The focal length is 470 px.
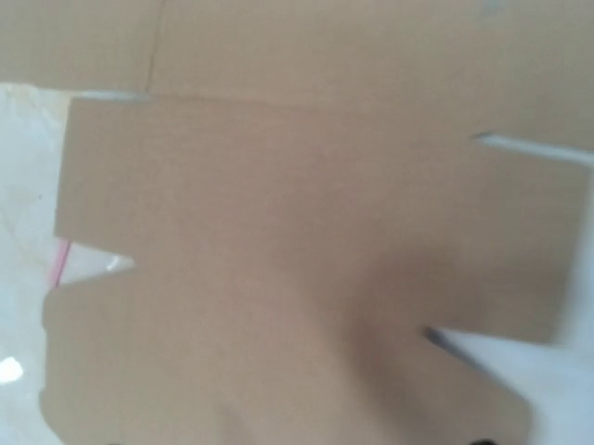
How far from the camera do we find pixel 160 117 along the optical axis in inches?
6.44

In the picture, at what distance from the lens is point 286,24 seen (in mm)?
149

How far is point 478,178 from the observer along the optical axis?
13.7 centimetres

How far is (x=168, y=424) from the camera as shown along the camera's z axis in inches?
6.72

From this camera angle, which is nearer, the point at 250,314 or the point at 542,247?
the point at 542,247

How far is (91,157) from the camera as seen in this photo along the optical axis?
173 mm

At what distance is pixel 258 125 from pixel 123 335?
0.309ft

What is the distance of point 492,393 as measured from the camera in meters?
0.140

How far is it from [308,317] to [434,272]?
43mm

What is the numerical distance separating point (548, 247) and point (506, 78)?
52mm

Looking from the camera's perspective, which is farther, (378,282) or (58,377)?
(58,377)

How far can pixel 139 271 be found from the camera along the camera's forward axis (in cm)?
17.0

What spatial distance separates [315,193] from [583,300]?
0.091 metres

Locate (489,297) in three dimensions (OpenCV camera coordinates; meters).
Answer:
(0.061, 0.023, 0.139)

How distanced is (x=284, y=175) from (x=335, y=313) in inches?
1.88

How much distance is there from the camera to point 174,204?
0.164 meters

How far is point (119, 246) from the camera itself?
6.75 inches

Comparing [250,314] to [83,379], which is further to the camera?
[83,379]

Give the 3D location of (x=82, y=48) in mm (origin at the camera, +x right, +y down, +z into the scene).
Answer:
(-83, -69, 172)

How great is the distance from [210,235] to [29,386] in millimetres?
116

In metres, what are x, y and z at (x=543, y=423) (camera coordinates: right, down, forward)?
(0.082, 0.065, 0.136)

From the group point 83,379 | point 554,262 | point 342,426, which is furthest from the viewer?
point 83,379

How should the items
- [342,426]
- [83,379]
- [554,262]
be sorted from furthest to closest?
[83,379] → [342,426] → [554,262]
